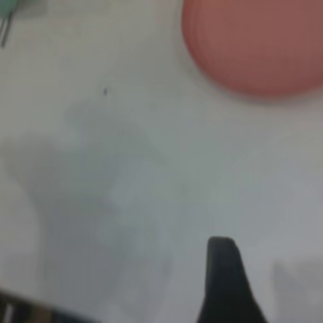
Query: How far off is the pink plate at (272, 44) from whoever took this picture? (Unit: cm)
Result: 44.6
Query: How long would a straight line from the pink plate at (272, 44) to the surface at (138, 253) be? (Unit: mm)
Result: 264
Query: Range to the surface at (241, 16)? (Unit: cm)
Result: 46.4
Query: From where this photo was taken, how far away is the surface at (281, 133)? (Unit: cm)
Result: 42.3
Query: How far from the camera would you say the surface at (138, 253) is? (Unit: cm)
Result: 43.0
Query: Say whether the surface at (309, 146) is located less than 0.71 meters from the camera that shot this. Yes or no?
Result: yes
